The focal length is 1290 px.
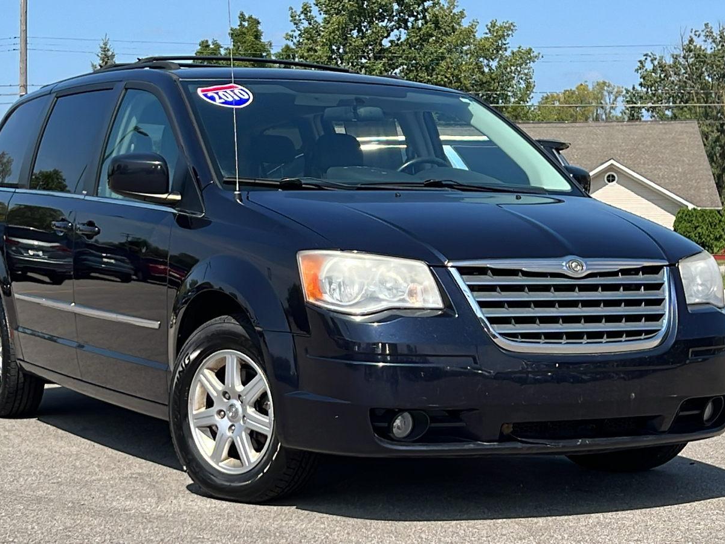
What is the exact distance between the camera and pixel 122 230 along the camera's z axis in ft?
19.4

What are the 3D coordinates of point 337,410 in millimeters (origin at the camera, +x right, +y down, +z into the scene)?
(-90, 497, 4636)

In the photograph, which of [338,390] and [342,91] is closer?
[338,390]

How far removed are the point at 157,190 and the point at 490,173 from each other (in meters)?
1.64

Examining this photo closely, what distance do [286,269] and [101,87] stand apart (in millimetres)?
2444

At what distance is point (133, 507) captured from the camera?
511 centimetres

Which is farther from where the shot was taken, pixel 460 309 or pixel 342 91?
pixel 342 91

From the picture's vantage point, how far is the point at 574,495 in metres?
5.40

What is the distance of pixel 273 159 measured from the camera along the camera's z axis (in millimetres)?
5765

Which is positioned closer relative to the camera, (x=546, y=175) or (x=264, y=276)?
(x=264, y=276)

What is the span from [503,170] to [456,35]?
2713 inches

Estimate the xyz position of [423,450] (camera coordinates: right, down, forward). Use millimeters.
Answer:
(223, 648, 4691)

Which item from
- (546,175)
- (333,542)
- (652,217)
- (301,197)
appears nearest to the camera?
(333,542)

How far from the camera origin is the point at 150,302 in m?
5.65

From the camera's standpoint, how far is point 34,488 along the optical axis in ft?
18.0

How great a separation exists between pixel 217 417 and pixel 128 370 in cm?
88

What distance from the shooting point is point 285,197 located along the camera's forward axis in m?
5.34

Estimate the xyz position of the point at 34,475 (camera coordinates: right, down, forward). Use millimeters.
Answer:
(-1488, 921, 5814)

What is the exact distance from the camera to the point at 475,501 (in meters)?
5.21

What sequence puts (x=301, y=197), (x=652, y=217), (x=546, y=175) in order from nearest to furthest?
1. (x=301, y=197)
2. (x=546, y=175)
3. (x=652, y=217)

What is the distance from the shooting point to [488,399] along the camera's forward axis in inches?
182

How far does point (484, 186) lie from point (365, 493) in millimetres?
1558

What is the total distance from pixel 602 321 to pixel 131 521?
193 centimetres
